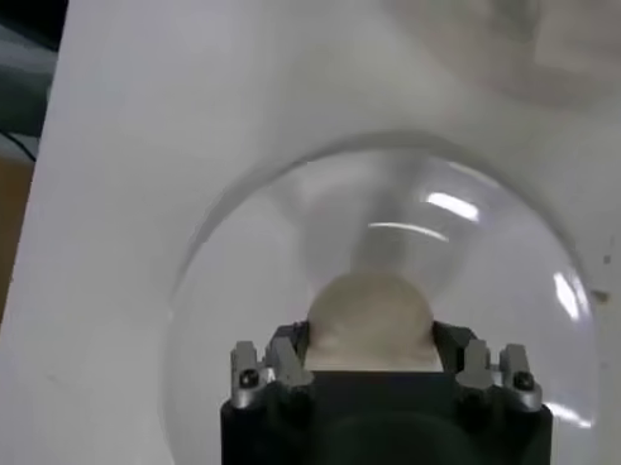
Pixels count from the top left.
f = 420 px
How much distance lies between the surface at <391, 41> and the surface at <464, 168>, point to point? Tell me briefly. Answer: approx 11.8 cm
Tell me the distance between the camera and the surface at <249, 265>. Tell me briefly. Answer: The depth is 30.6 cm.
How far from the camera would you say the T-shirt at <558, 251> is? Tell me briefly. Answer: The camera can't see the T-shirt from here.
